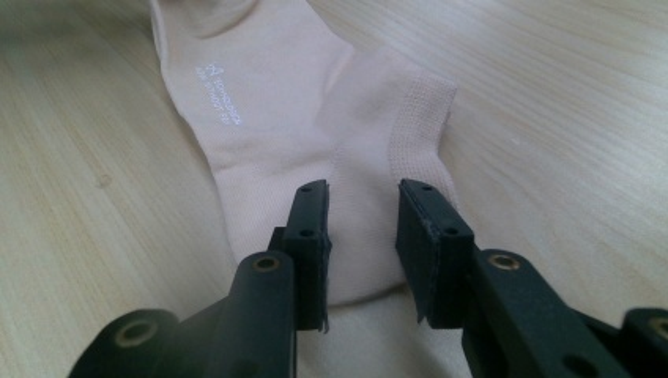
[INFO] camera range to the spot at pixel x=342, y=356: 0.096 metres.
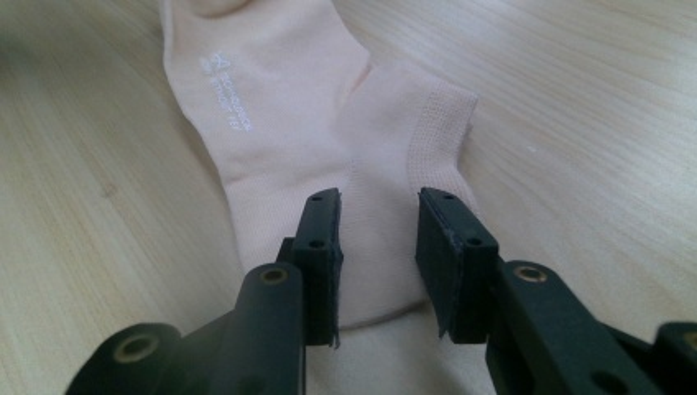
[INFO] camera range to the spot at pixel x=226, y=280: 0.112 metres.
